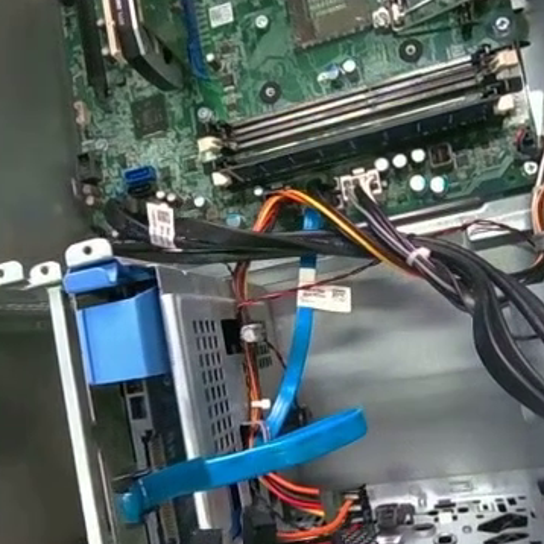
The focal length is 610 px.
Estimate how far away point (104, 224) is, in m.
0.357
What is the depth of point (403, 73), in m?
0.303
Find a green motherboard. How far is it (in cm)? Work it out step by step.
Location: (246, 75)
Endpoints: (73, 90), (521, 90)
Span in the image = 521 - 73 = 448 px
Real span ~ 24.9 cm
Depth = focal length * real span / span in the image = 610 * 24.9 / 448 = 33.9 cm
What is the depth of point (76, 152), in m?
0.359
